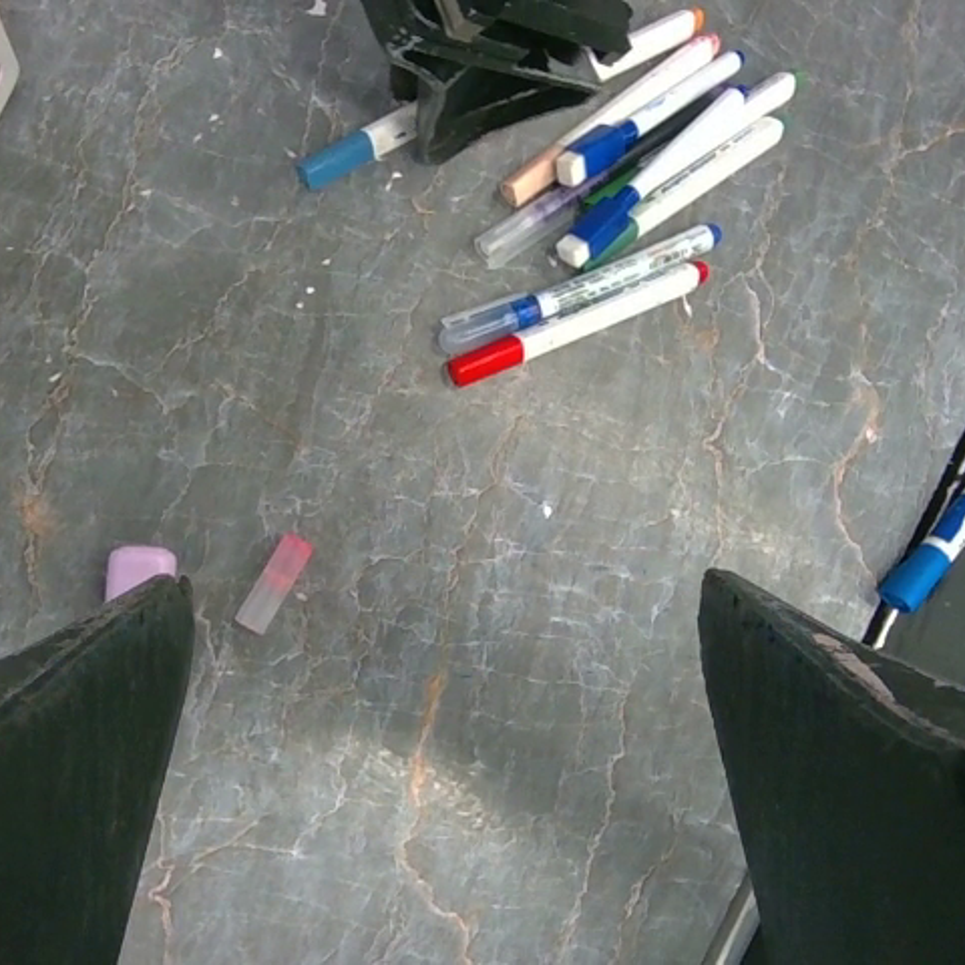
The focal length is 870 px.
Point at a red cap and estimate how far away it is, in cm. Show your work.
Position in the image: (495, 356)
Edges: (450, 376), (521, 347)
Size in pixels = sqrt((521 - 450)^2 + (376 - 347)^2) = 77 px
True size ≈ 3.1 cm
Depth = focal length * true size / size in pixels = 870 * 3.1 / 77 = 35.0 cm
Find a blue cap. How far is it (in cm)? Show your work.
Position in the image: (917, 573)
Edges: (889, 605), (942, 552)
Size in pixels = sqrt((942 - 889)^2 + (605 - 552)^2) = 75 px
True size ≈ 3.4 cm
Depth = focal length * true size / size in pixels = 870 * 3.4 / 75 = 39.4 cm
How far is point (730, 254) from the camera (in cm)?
38.9
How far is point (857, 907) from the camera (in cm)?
9.1
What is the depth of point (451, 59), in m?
0.252
